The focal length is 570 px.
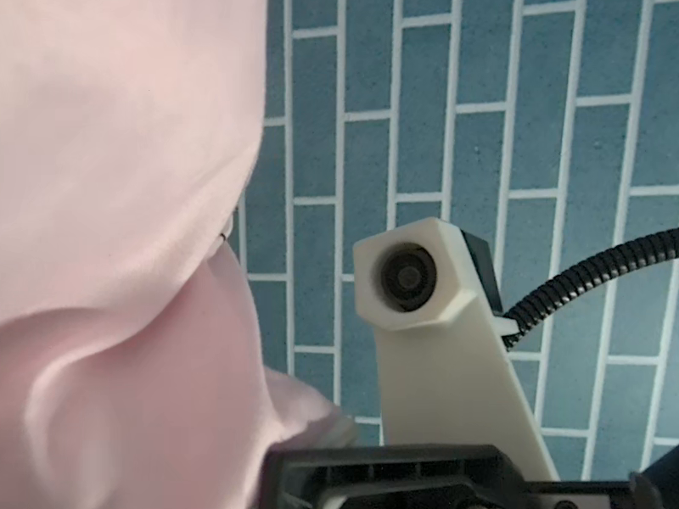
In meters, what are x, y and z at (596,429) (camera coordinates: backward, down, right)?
(-0.546, 0.134, 0.199)

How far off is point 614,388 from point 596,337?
4.5 centimetres

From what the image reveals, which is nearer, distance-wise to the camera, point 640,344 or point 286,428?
point 286,428

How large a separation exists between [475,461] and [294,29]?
37.4 centimetres

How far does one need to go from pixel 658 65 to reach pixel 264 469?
45.6cm

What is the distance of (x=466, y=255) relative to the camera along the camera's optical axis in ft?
0.659

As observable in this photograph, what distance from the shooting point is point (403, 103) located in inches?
18.65

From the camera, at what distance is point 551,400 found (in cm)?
53.8

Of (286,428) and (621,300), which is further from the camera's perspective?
(621,300)

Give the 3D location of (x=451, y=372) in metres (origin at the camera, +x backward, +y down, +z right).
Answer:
(-0.193, 0.034, 0.031)

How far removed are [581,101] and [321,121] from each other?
18.6 cm

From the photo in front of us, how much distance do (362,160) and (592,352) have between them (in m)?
0.232

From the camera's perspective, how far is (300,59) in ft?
1.517

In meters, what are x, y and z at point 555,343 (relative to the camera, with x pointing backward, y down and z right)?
(-0.526, 0.066, 0.163)

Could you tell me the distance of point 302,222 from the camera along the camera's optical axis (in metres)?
0.496

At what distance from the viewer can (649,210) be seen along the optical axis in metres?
0.499

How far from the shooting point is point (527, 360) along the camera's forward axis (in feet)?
1.736

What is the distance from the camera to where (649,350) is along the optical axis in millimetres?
529

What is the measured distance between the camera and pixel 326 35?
0.458 meters

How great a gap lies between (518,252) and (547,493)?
352 mm
